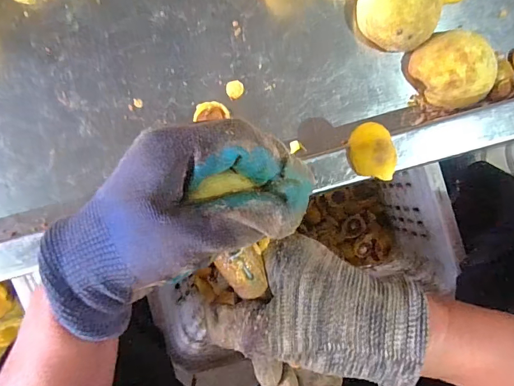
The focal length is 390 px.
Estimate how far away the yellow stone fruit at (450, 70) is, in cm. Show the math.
Edges: (402, 69), (498, 69)
Real size ≈ 7.4 cm
Size in pixels = 498 - 402 = 96 px
Distance from the camera = focal length · real size / size in pixels = 390 · 7.4 / 96 = 30.1 cm
